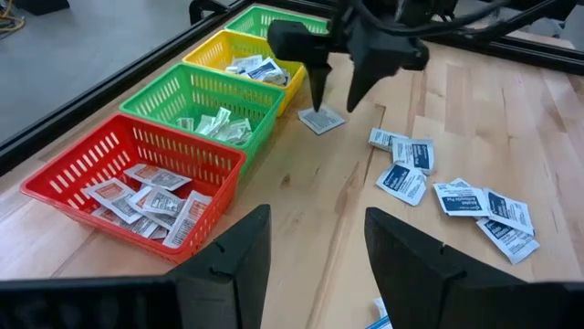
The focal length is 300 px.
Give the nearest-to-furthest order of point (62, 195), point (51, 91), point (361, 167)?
point (62, 195) → point (361, 167) → point (51, 91)

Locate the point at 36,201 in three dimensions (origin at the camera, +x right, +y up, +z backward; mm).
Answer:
(-259, -34, -292)

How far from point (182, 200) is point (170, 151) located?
0.057 meters

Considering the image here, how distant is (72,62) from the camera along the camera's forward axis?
202.8cm

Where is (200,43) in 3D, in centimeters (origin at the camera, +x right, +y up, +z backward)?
(-17.2, 22.7, -53.8)

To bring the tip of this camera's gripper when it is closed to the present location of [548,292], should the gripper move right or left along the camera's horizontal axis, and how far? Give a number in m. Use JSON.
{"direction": "right", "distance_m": 0.023}

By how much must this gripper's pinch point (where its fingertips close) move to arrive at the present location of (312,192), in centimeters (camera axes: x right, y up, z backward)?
(1.0, -0.8, -21.6)

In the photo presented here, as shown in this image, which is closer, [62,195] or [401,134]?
[62,195]

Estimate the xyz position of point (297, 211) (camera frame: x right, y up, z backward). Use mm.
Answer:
(3, -46, -308)

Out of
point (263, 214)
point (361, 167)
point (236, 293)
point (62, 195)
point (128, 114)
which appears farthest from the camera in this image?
point (361, 167)

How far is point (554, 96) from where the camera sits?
50.2 cm

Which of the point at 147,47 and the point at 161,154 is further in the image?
the point at 147,47

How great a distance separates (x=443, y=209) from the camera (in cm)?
31.3

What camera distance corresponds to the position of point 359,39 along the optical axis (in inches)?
11.20

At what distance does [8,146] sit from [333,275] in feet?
1.210

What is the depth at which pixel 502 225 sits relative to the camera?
309 mm

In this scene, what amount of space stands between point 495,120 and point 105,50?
2546mm

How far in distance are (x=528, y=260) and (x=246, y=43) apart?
446 mm

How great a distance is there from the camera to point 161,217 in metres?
0.277

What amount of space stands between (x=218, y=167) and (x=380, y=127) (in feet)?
0.767

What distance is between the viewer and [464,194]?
323 millimetres

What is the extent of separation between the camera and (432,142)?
14.82 inches

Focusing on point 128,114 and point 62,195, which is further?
point 128,114

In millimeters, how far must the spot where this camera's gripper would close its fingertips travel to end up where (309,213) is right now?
199

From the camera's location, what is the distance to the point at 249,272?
7.1cm

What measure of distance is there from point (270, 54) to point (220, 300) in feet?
1.462

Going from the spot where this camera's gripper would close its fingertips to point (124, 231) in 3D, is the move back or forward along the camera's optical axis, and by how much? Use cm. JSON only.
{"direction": "forward", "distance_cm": 11.3}
